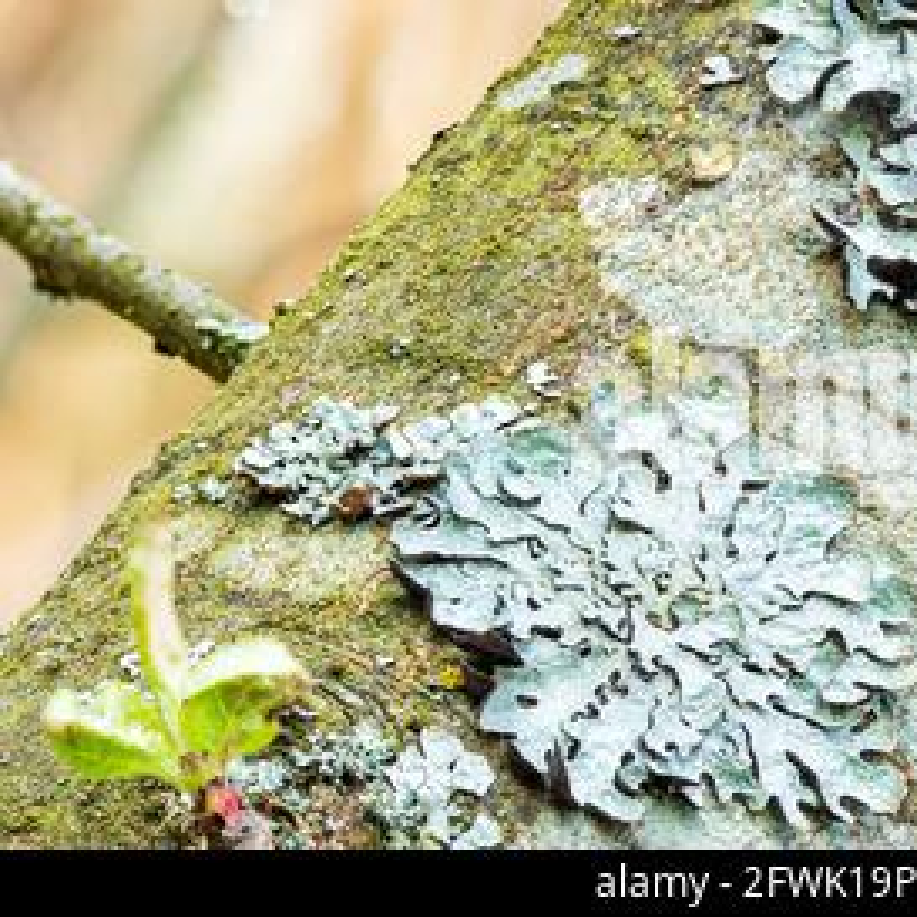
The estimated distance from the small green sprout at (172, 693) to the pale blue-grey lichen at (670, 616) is 5.4 centimetres.
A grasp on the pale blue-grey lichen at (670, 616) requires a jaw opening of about 4.7 centimetres.
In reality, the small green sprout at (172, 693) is 2.0 centimetres wide.
